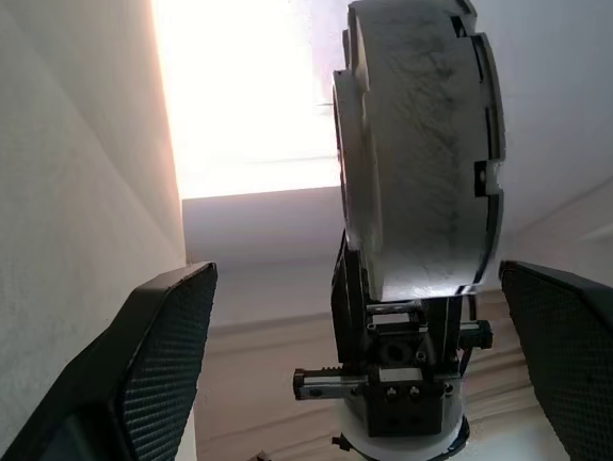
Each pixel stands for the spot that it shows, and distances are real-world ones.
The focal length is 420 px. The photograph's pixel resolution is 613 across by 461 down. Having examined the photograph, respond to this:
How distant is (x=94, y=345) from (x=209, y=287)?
36 millimetres

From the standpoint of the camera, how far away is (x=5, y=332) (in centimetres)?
16.2

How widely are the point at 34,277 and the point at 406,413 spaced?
6.88 inches

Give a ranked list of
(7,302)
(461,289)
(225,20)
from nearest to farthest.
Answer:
1. (461,289)
2. (7,302)
3. (225,20)

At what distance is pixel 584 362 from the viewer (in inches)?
2.79

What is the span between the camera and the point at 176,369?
0.076m

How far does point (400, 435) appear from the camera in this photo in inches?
7.02

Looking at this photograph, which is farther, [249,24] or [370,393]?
[249,24]

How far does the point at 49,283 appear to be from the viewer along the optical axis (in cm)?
20.3

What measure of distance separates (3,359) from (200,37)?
75.8cm

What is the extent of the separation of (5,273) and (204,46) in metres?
0.734

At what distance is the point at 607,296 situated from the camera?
0.073 metres

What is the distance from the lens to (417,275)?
94 millimetres

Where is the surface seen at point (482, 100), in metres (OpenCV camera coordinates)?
(0.035, -0.026, 0.083)

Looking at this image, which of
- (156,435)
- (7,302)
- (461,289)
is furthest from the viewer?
(7,302)

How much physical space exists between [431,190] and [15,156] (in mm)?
188

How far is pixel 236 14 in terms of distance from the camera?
2.535 feet

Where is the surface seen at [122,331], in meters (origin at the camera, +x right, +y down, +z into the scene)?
(-0.029, 0.016, 0.066)

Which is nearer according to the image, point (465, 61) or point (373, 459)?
point (465, 61)

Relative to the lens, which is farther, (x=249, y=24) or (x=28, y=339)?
(x=249, y=24)

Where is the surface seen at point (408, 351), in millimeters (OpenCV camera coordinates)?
(42, 50, 170)

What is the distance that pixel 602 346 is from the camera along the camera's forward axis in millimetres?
67
